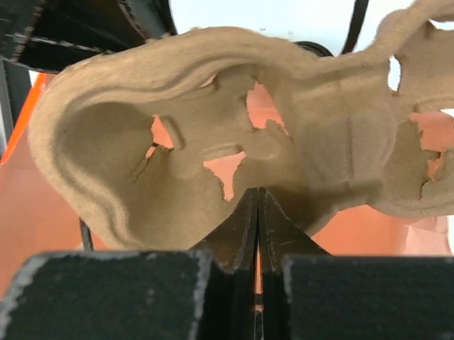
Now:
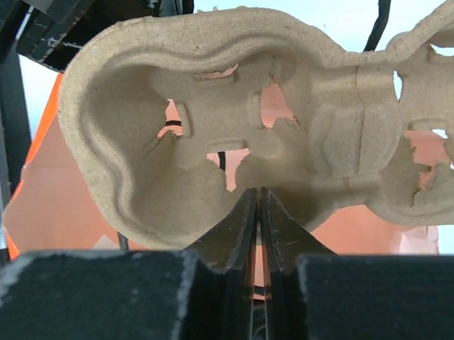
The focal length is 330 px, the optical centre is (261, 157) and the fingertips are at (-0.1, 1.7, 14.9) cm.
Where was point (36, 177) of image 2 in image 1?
[13, 179]
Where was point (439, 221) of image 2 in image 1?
[451, 211]
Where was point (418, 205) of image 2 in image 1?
[426, 197]
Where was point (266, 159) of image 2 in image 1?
[264, 161]
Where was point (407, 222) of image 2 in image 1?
[415, 215]
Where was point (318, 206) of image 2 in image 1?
[317, 211]
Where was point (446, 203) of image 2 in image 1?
out of view
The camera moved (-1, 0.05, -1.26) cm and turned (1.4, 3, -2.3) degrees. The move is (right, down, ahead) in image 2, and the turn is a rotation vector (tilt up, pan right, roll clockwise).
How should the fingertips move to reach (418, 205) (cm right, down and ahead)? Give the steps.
In image 1: (426, 197)
Lens distortion: small, but the parallax is too slight for a reliable depth
Depth ~ 13.4 cm
Right of the camera = (x - centre x) * depth / focal length = (418 - 261) * 13.4 / 330 = 6.4 cm
Down from the camera = (y - centre y) * depth / focal length = (205 - 157) * 13.4 / 330 = 1.9 cm
Offset = (right, down, depth) - fingertips = (6.4, 1.9, 13.4) - (-0.1, 1.7, 14.9) = (6.5, 0.2, -1.5) cm
Between the fingers? no
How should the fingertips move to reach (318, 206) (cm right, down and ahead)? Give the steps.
In image 1: (317, 211)
Lens distortion: small
Corrected for the turn = (317, 211) rotated by (-1.4, -3, 2.3) degrees = (297, 221)
Disparity in x = 297 - 318 = -21 px
Pixels from centre = 297 - 261 = 36 px
Depth = (focal length * move right - pixels from centre * move ahead) / disparity = (330 * (-1) - 36 * (-1.26)) / (-21) = (-330 - (-45.36)) / (-21) = -284.64 / (-21) = 13.6 cm
Right of the camera = (x - centre x) * depth / focal length = (318 - 261) * 13.6 / 330 = 2.3 cm
Down from the camera = (y - centre y) * depth / focal length = (206 - 157) * 13.6 / 330 = 2.0 cm
Offset = (right, down, depth) - fingertips = (2.3, 2.0, 13.6) - (-0.1, 1.7, 14.9) = (2.4, 0.3, -1.3) cm
Between the fingers? maybe
